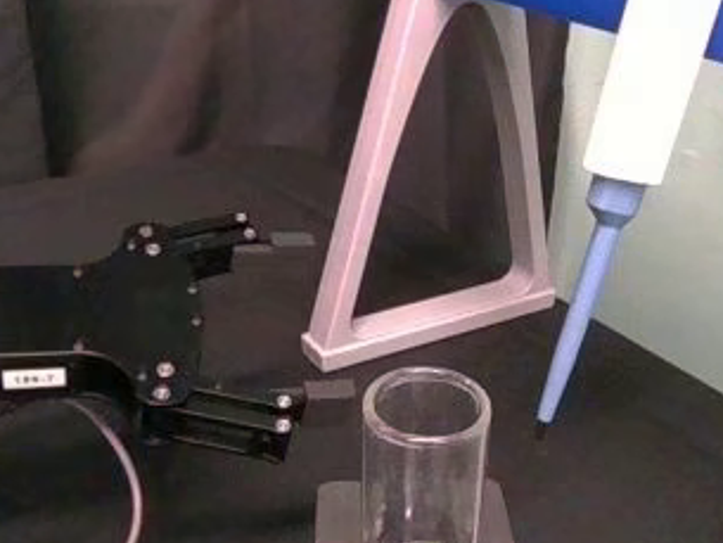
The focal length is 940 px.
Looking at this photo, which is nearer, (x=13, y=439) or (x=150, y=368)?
(x=150, y=368)

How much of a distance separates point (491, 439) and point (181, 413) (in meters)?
0.202

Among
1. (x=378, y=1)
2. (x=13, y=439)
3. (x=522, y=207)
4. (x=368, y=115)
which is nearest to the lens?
(x=13, y=439)

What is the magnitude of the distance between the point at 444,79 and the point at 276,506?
1.939ft

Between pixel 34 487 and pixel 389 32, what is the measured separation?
0.275 m

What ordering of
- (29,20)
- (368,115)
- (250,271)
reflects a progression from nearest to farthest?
(368,115) < (250,271) < (29,20)

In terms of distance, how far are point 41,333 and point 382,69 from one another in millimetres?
230

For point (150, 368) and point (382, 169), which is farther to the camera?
point (382, 169)

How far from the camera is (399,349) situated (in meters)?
0.545

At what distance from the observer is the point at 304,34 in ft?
2.668

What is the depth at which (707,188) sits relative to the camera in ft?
2.801

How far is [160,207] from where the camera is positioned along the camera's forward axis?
27.98 inches

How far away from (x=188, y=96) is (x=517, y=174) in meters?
0.349

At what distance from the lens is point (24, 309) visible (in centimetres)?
32.9

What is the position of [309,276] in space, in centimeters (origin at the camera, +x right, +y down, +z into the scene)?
(-3.4, 0.3, 61.3)

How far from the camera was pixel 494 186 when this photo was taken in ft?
3.134

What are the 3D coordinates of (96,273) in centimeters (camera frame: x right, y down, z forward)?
(-9.9, 0.1, 34.8)

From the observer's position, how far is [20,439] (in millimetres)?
450

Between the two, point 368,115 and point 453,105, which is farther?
point 453,105

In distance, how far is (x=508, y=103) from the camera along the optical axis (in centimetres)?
51.9

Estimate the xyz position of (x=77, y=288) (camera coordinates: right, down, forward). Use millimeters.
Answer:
(-105, 6, 341)

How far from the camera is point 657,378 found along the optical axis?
531 millimetres

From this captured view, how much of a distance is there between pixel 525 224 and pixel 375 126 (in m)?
0.138
